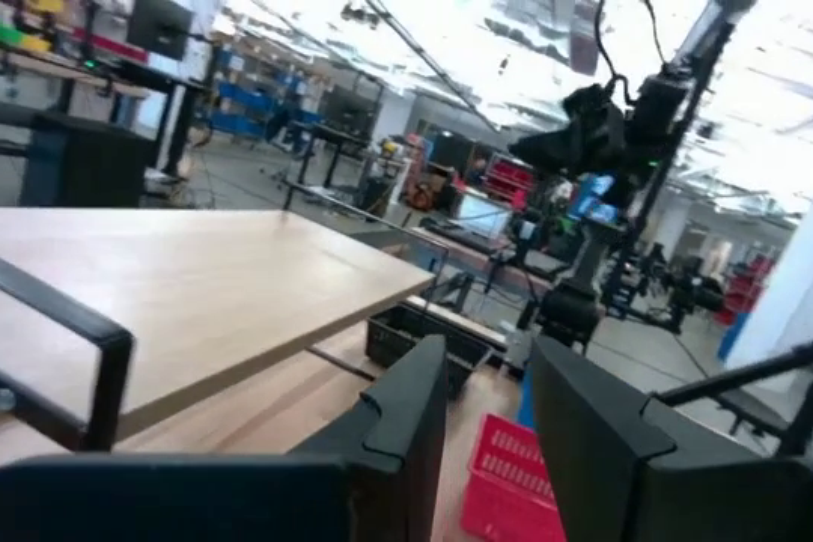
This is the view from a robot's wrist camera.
1. left/right distance from the fingertips to the red basket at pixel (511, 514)
3.5 cm to the right
2. To point directly at the red basket, which way does the arm need to shift in the wrist camera view, upward or downward?
down
3. how far do I still have to push forward to be even with the red basket
19.8 cm
